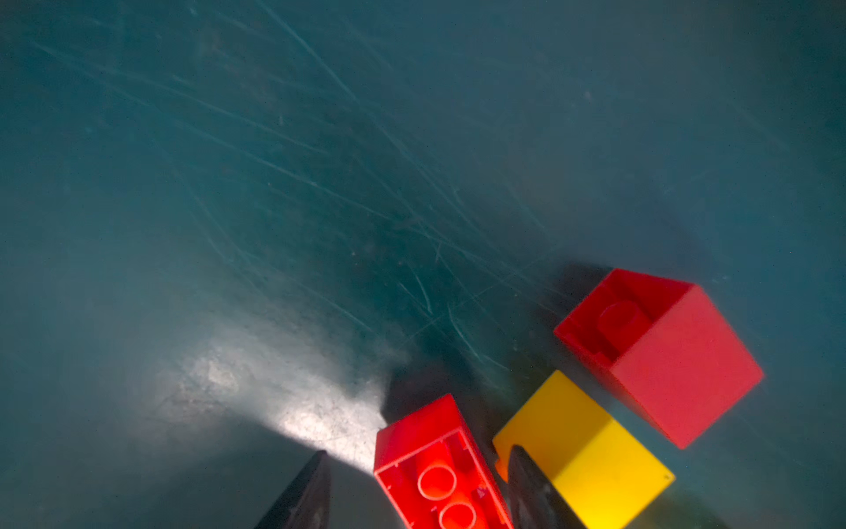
Nearest to the fingers out of the upside-down red oblong brick at (439, 467) and the yellow brick at (582, 448)?
[A] the yellow brick [B] the upside-down red oblong brick
B
The red square brick at (663, 353) is the target. How far do I shift sideways and vertically to align?
[A] 7 centimetres left and 4 centimetres down [B] 7 centimetres right and 4 centimetres up [C] 7 centimetres right and 4 centimetres down [D] 7 centimetres left and 4 centimetres up
B
